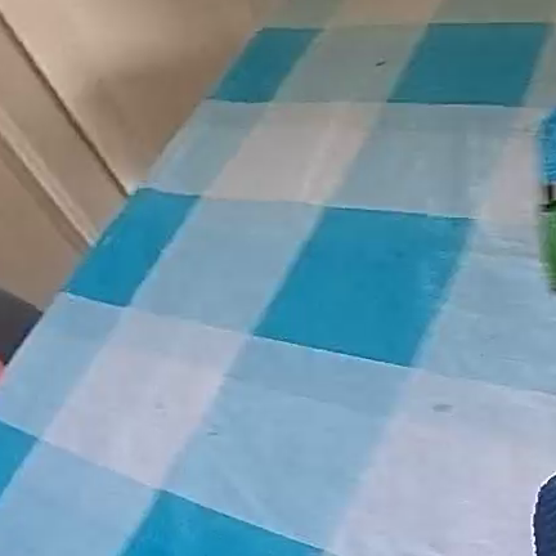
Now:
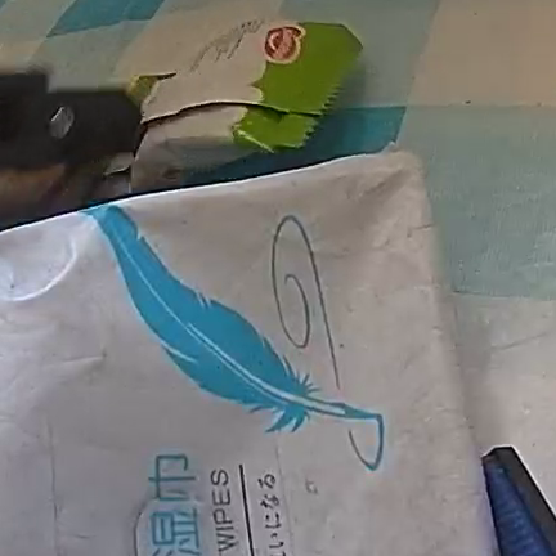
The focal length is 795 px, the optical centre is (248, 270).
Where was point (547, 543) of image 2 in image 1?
on the gripper
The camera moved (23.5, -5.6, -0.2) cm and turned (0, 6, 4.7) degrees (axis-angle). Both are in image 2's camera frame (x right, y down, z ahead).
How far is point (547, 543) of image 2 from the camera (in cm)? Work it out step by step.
Same point in image 1: it moves with the camera, so can't triangulate
Depth by eye: about 8.9 cm
